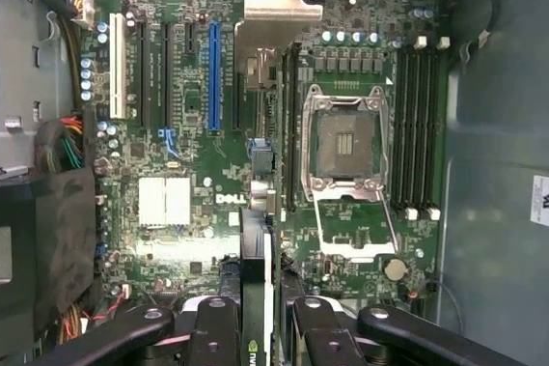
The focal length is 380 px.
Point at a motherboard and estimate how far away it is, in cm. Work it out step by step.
Location: (185, 124)
Opposite edges: (96, 132), (442, 132)
Apparent size = 442 - 96 = 346 px
Real size ≈ 30.3 cm
Distance = focal length · real size / apparent size = 380 · 30.3 / 346 = 33.3 cm
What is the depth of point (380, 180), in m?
0.338
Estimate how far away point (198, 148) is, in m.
0.333
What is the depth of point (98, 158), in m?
0.327
